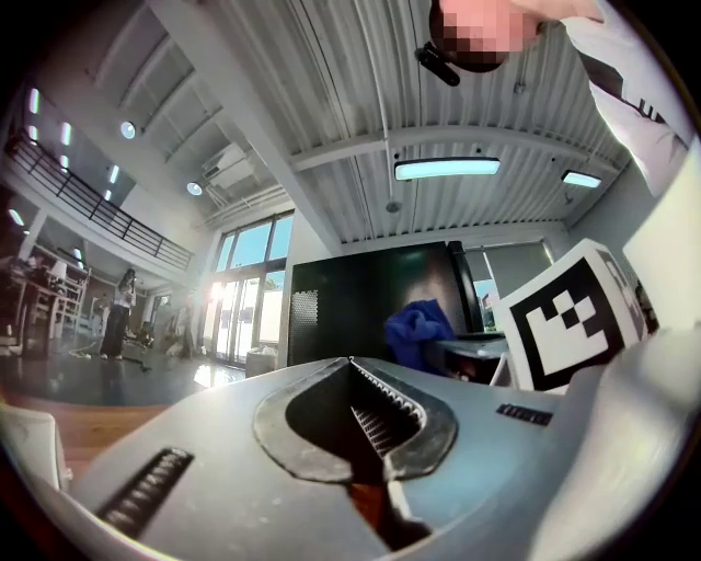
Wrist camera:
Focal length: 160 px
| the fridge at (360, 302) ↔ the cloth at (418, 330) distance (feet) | 0.5 |
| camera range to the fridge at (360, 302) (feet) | 1.0 |
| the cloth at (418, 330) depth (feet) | 0.6 |
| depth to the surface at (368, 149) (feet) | 4.5 |
